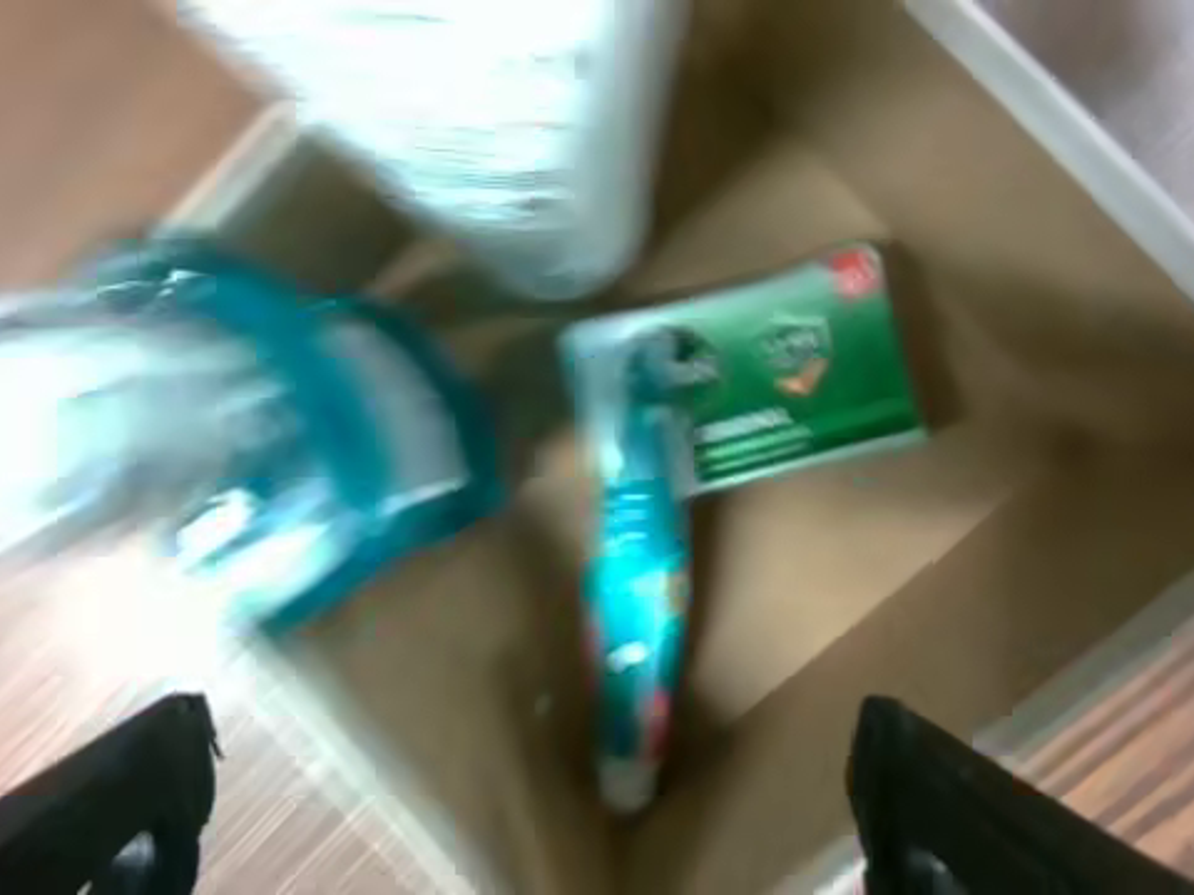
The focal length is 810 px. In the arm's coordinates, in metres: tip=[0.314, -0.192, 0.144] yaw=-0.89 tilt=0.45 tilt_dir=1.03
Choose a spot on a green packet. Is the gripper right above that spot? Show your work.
Green packet: at (787, 371)
Spot straight below the gripper: (609, 559)
Error right in the picture ≈ 0.048 m
Error up in the picture ≈ 0.051 m
Picture right, in the arm's axes = (cos(yaw), sin(yaw)) = (cos(-0.89), sin(-0.89)) = (0.629, -0.777)
Picture up, in the arm's axes = (-sin(yaw), cos(yaw)) = (0.777, 0.629)
Move = error right · picture right + error up · picture up = 0.048 · (0.629, -0.777) + 0.051 · (0.777, 0.629) = (0.070, -0.005) m
New position = tip + move = (0.314, -0.192) + (0.070, -0.005) = (0.384, -0.197) m
Length of the move = √(0.070² + (-0.005)²) = 0.070 m
Lined up (within 0.02 m)? 0.070 ≥ 0.02, so no
